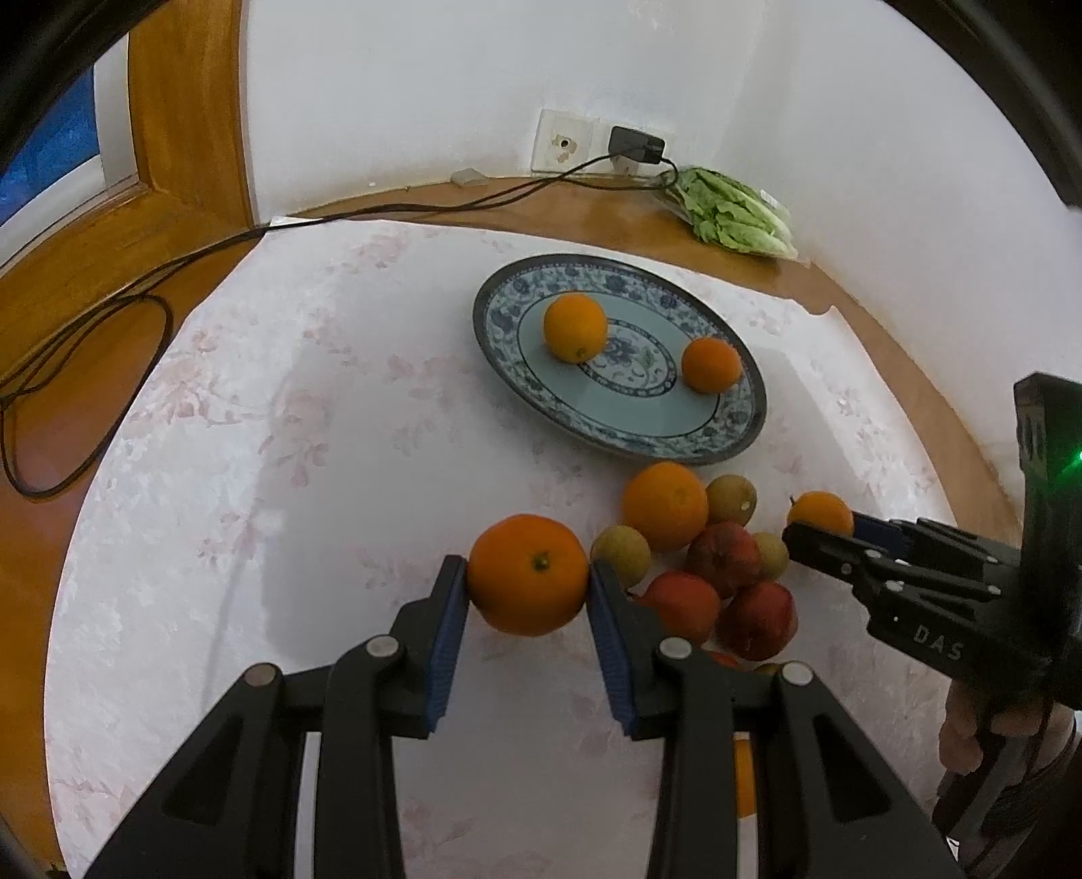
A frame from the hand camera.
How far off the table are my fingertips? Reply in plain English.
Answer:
The tips are 2.0 cm up.
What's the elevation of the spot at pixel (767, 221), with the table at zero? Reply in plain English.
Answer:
It's 5.2 cm up.
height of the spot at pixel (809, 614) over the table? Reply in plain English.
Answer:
It's 0.0 cm up.
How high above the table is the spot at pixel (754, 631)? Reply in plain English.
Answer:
It's 2.3 cm up.
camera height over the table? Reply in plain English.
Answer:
It's 14.5 cm up.
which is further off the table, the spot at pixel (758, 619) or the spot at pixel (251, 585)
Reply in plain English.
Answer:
The spot at pixel (758, 619) is higher.
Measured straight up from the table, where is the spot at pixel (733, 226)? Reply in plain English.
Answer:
It's 2.9 cm up.
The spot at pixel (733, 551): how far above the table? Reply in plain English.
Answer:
Its height is 2.9 cm.
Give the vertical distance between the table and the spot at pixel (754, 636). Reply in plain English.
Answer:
Its height is 2.2 cm.
